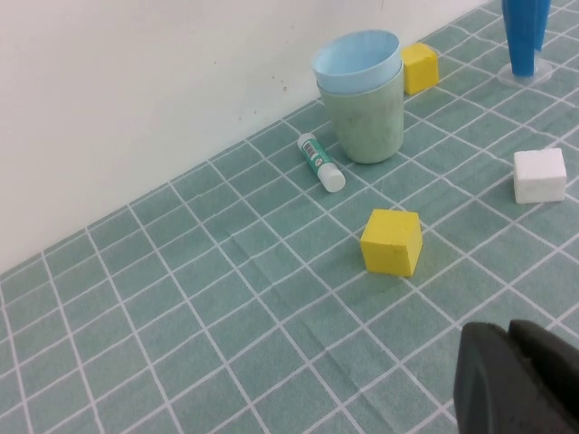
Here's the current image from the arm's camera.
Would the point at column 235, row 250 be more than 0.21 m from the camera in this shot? yes
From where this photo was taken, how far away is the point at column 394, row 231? 0.400 m
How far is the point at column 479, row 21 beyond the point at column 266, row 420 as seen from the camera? 0.317 m
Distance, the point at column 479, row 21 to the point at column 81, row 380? 0.590 m
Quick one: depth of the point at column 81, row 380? 0.424 m
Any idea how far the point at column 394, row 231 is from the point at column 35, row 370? 0.304 m
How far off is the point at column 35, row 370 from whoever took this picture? 0.444 m
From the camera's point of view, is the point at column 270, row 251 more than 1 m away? no
